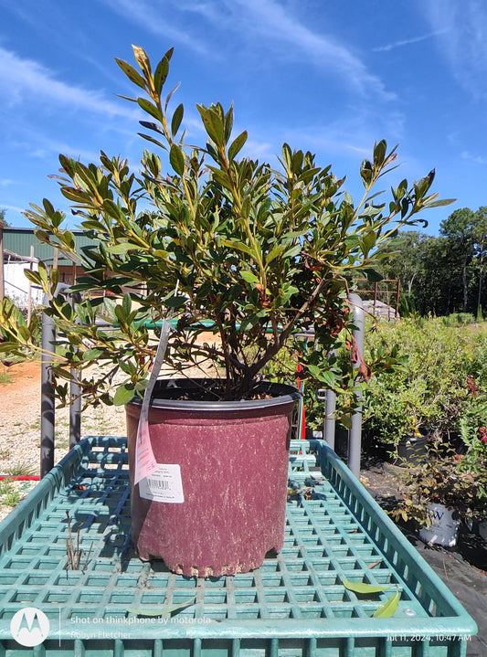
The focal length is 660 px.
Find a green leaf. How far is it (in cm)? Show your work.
Location: (160, 609)
Edge pixels: (130, 613), (194, 603)
Size in the image = √((194 − 130)² + (613 − 603)²) = 65 px
Real size ≈ 8.3 cm
Depth = focal length × real size / size in the image = 660 × 8.3 / 65 = 84.3 cm
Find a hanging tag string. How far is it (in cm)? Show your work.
Location: (142, 426)
Edge pixels: (137, 482), (177, 281)
Size in the image = √((177 − 137)² + (482 − 281)²) = 205 px
Real size ≈ 29.5 cm
Depth = focal length × real size / size in the image = 660 × 29.5 / 205 = 95.0 cm
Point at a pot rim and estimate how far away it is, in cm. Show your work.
Location: (220, 406)
Edge pixels: (127, 404), (301, 397)
Size in the image = √((301 − 127)² + (404 − 397)²) = 174 px
Real size ≈ 26.7 cm
Depth = focal length × real size / size in the image = 660 × 26.7 / 174 = 101.3 cm
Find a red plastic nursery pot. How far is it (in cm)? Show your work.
Location: (212, 478)
Edge pixels: (192, 575), (227, 401)
Size in the image = √((227 − 192)² + (575 − 401)²) = 177 px
Real size ≈ 26.5 cm
Depth = focal length × real size / size in the image = 660 × 26.5 / 177 = 98.8 cm
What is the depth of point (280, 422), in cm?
102.2
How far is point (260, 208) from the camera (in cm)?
90.8
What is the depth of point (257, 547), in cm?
100.4
